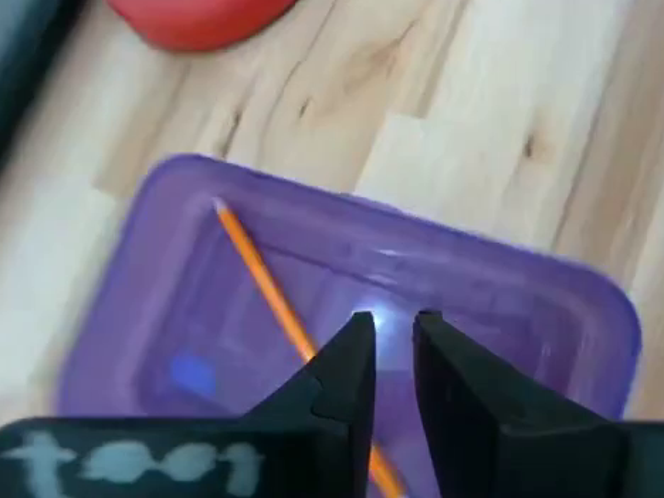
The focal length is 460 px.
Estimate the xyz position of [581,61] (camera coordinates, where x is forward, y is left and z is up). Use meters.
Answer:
(0.214, -0.119, 0.090)

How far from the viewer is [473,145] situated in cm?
21.9

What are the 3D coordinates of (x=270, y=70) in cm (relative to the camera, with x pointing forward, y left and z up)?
(26.4, 3.5, 10.2)

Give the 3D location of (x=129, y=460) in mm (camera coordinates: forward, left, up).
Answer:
(36, 16, -16)

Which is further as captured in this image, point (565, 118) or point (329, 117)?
point (329, 117)

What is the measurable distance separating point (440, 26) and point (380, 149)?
0.075 meters

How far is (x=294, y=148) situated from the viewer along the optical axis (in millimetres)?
247

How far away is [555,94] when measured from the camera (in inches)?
8.40

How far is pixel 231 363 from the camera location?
226 mm

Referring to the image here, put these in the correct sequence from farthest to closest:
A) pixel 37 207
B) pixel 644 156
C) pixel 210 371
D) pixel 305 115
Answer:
pixel 37 207
pixel 305 115
pixel 210 371
pixel 644 156

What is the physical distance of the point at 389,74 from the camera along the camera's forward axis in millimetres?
241

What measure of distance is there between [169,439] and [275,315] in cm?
19.1

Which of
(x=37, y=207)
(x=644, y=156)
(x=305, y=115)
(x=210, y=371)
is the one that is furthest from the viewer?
(x=37, y=207)

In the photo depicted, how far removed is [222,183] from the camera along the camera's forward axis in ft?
0.730

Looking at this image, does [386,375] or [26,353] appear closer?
[386,375]

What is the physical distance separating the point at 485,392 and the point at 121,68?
0.310m

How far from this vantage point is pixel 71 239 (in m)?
0.276

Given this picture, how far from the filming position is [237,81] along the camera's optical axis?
26.9 cm

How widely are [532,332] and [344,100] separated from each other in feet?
0.492

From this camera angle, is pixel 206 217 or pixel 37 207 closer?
pixel 206 217

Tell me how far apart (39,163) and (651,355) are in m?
0.350

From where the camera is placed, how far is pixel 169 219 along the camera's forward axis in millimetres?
232
